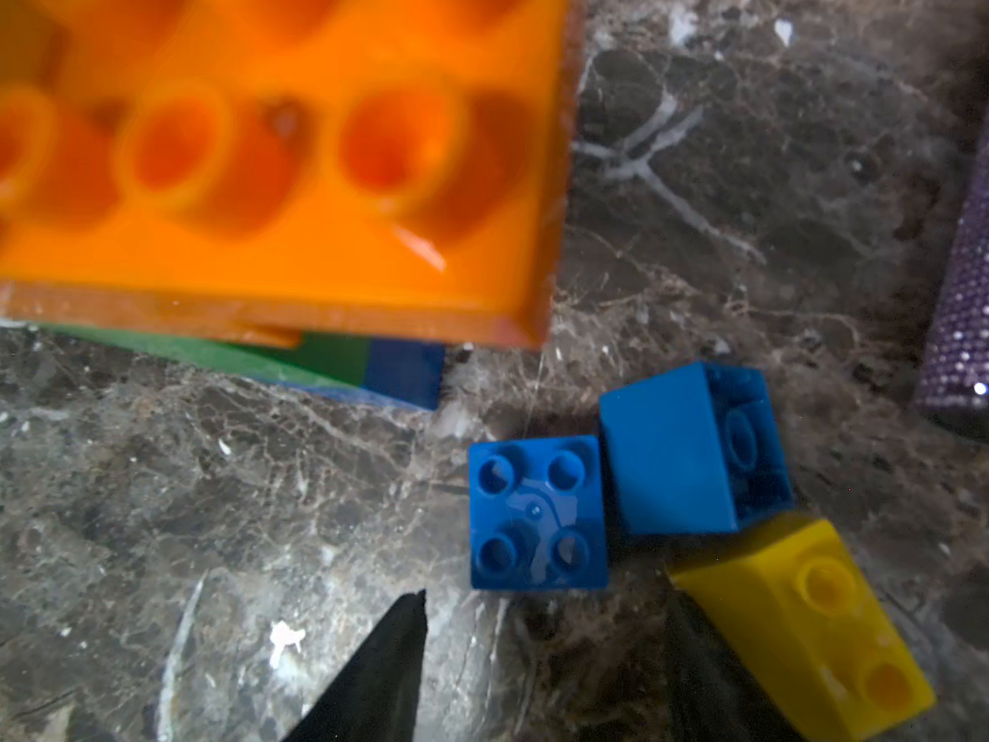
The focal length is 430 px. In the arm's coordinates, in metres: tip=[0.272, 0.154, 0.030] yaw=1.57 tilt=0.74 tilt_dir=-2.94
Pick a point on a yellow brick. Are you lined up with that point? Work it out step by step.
Yellow brick: at (809, 619)
Spot straight below the gripper: (555, 593)
Error right in the image ≈ 0.052 m
Error up in the image ≈ 0.004 m
Image right, in the arm's axes = (cos(yaw), sin(yaw)) = (cos(1.57), sin(1.57)) = (0.001, 1.000)
Image up, in the arm's axes = (-sin(yaw), cos(yaw)) = (-1.000, 0.001)
Move = error right × image right + error up × image up = 0.052 × (0.001, 1.000) + 0.004 × (-1.000, 0.001) = (-0.004, 0.052) m
New position = tip + move = (0.272, 0.154) + (-0.004, 0.052) = (0.268, 0.206) m
Length of the move = √((-0.004)² + 0.052²) = 0.052 m
Lined up (within 0.02 m)? 0.052 ≥ 0.02, so no
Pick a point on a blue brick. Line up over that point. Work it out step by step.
Blue brick: at (535, 512)
Spot straight below the gripper: (555, 593)
Error right in the image ≈ -0.001 m
Error up in the image ≈ 0.021 m
Image right, in the arm's axes = (cos(yaw), sin(yaw)) = (cos(1.57), sin(1.57)) = (0.001, 1.000)
Image up, in the arm's axes = (-sin(yaw), cos(yaw)) = (-1.000, 0.001)
Move = error right × image right + error up × image up = -0.001 × (0.001, 1.000) + 0.021 × (-1.000, 0.001) = (-0.021, -0.001) m
New position = tip + move = (0.272, 0.154) + (-0.021, -0.001) = (0.251, 0.153) m
Length of the move = √((-0.021)² + (-0.001)²) = 0.021 m
Lined up before the move (within 0.02 m)? 0.021 ≥ 0.02, so no
